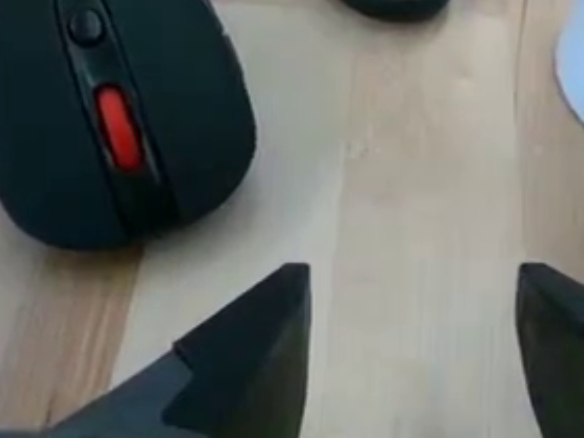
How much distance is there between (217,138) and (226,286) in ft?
0.115

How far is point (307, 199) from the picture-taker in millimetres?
174

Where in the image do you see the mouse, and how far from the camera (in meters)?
(107, 84), 0.151 meters

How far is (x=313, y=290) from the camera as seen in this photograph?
16.1cm

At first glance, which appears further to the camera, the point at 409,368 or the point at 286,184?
the point at 286,184

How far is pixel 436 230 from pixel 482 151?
29mm

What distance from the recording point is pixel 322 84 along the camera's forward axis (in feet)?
0.629

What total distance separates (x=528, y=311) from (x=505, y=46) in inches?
4.82

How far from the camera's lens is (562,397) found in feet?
0.284

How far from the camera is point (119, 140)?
0.491 feet

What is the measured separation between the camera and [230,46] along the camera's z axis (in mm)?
167

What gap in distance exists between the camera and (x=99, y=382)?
153 millimetres

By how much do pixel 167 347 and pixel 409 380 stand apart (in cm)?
5.4

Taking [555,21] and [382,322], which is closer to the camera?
[382,322]

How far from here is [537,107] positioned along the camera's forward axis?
0.610 ft

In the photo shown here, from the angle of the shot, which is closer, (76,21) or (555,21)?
(76,21)

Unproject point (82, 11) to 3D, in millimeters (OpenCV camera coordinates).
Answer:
(-47, -47, 155)

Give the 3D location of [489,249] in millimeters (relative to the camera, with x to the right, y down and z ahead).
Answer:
(49, 8, 165)
